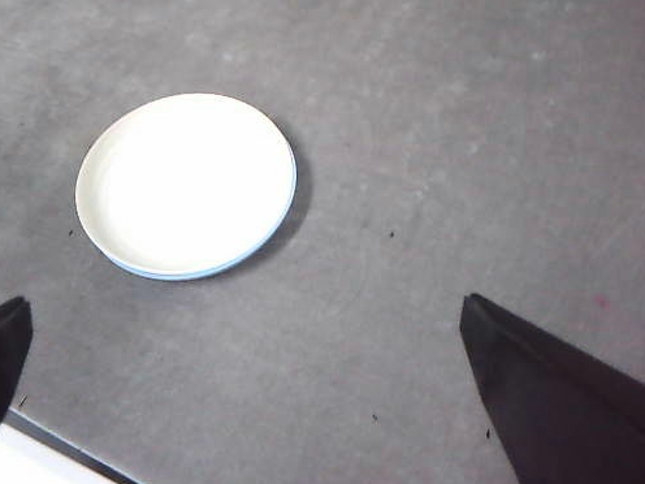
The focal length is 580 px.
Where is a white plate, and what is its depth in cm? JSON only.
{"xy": [187, 182], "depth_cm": 55.8}
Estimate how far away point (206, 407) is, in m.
0.439
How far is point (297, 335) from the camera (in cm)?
45.8
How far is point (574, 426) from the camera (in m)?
0.086
